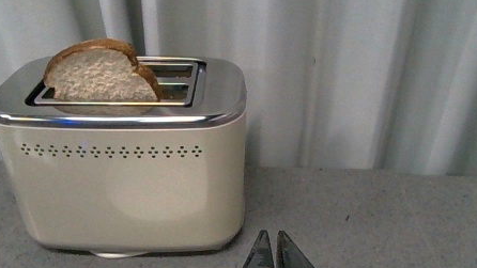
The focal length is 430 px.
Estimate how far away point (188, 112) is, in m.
0.392
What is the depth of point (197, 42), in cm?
59.4
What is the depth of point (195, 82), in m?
0.443
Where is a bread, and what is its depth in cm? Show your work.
Position in the image: (98, 69)
Edges: (45, 70), (150, 70)
Size in pixels = 150 - 45 = 105 px
Physical size ≈ 9.6 cm
Depth = focal length * physical size / size in pixels = 430 * 9.6 / 105 = 39.3 cm
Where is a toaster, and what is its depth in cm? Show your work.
Position in the image: (117, 178)
Edges: (2, 155), (244, 155)
Size in pixels = 244 - 2 = 242 px
Physical size ≈ 23.7 cm
Depth = focal length * physical size / size in pixels = 430 * 23.7 / 242 = 42.1 cm
